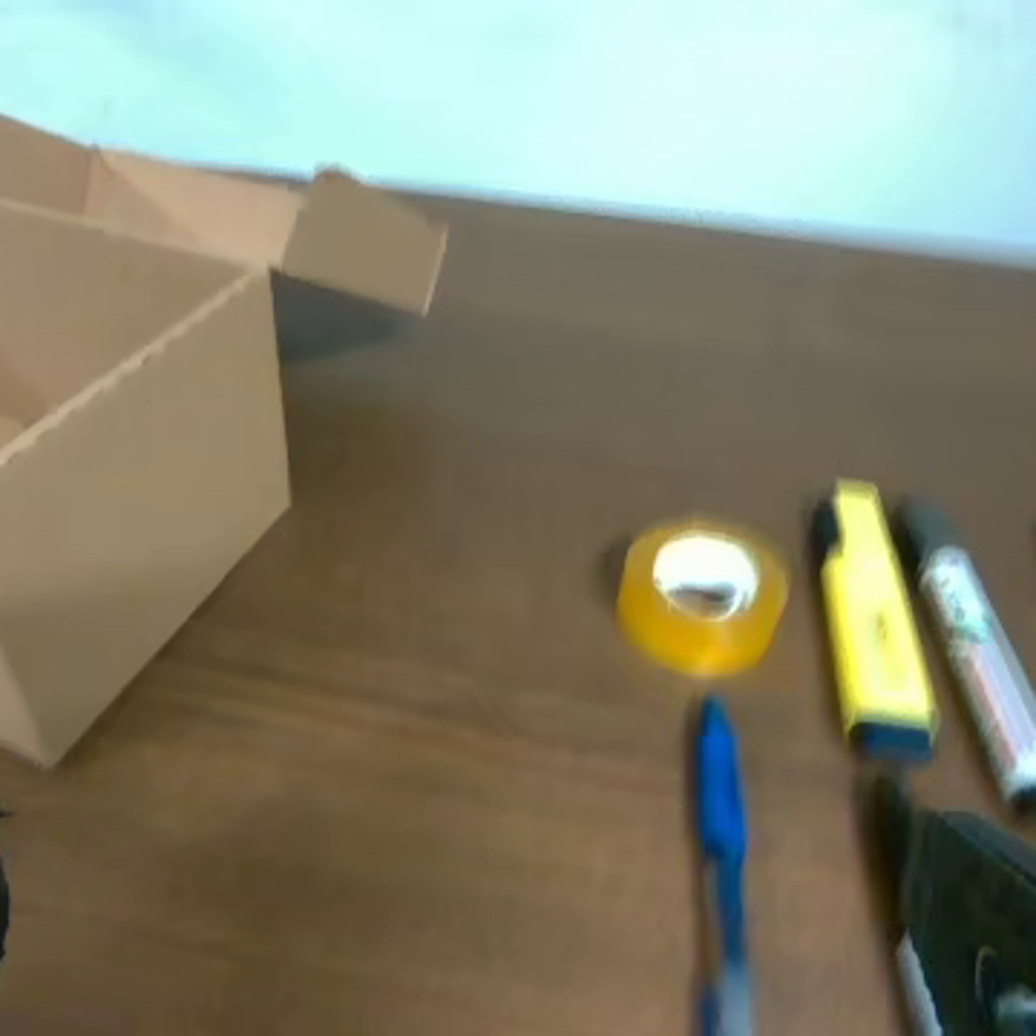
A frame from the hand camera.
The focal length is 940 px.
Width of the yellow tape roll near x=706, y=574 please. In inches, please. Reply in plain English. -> Probably around 2.1 inches.
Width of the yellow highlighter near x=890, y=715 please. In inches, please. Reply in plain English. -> Probably around 1.1 inches.
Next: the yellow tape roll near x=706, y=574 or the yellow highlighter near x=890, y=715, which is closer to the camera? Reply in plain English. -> The yellow highlighter is nearer.
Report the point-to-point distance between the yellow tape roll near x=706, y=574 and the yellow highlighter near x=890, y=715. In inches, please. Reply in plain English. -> ~3.0 inches
